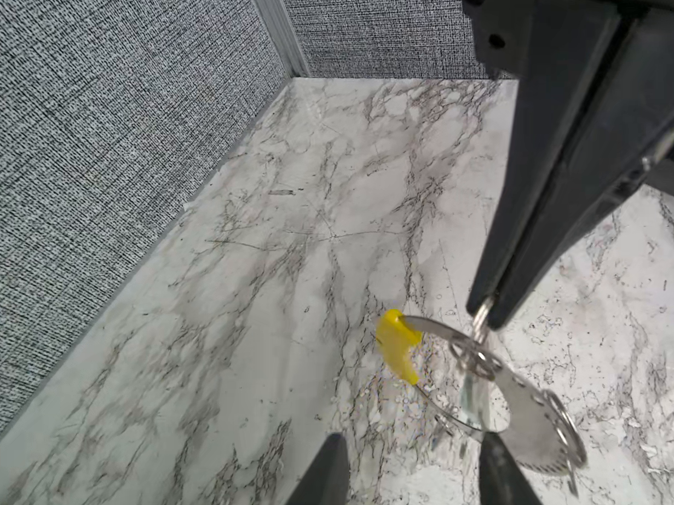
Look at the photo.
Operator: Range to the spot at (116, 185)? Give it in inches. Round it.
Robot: roughly 23 in
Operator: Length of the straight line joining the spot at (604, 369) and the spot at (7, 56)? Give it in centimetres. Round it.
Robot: roughly 69 cm
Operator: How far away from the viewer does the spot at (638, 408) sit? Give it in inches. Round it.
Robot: roughly 11 in
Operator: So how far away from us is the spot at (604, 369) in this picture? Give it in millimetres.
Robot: roughly 293 mm
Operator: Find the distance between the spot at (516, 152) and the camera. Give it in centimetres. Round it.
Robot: roughly 9 cm
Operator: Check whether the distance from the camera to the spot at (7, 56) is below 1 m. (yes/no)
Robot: yes
